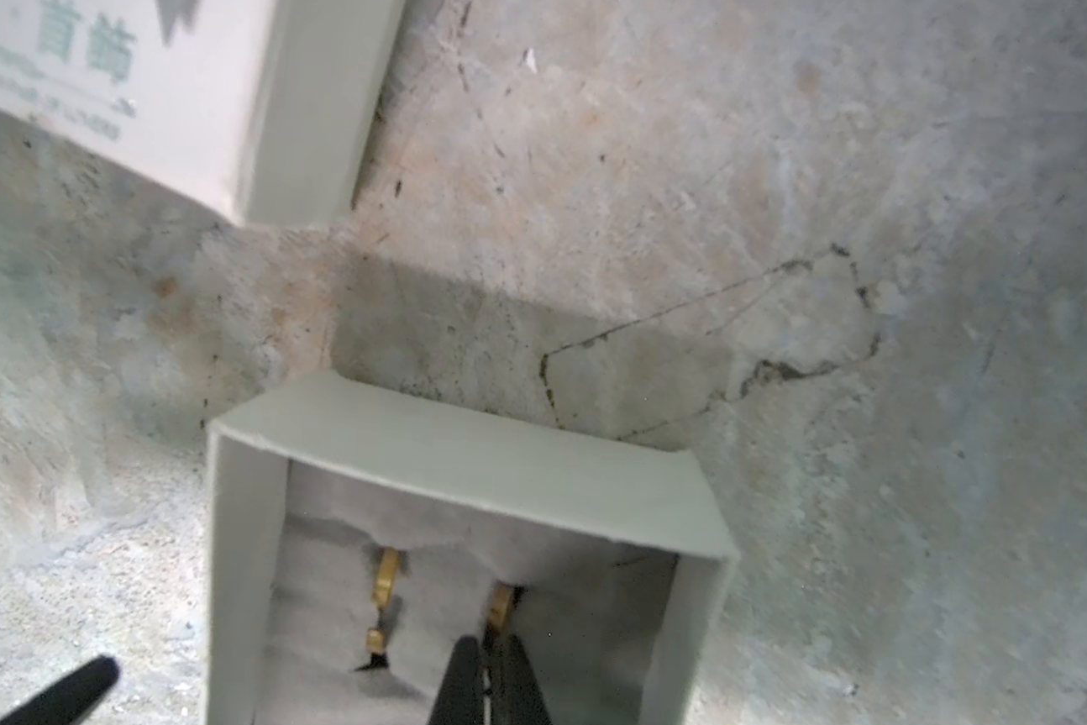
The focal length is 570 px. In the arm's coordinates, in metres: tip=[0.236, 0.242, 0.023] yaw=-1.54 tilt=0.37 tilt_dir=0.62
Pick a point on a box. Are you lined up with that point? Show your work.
Box: at (233, 111)
Spot straight below the gripper: (504, 598)
Gap right in the picture ~ -0.029 m
Gap up in the picture ~ 0.080 m
Picture right, in the arm's axes = (cos(yaw), sin(yaw)) = (cos(-1.54), sin(-1.54)) = (0.031, -1.000)
Picture up, in the arm's axes = (-sin(yaw), cos(yaw)) = (1.000, 0.031)
Move = gap right * picture right + gap up * picture up = -0.029 * (0.031, -1.000) + 0.080 * (1.000, 0.031) = (0.079, 0.031) m
Target = tip + move = (0.236, 0.242) + (0.079, 0.031) = (0.315, 0.273) m
Distance to move = sqrt(0.079**2 + 0.031**2) = 0.085 m
Lined up (within 0.02 m)? 0.085 >= 0.02, so no
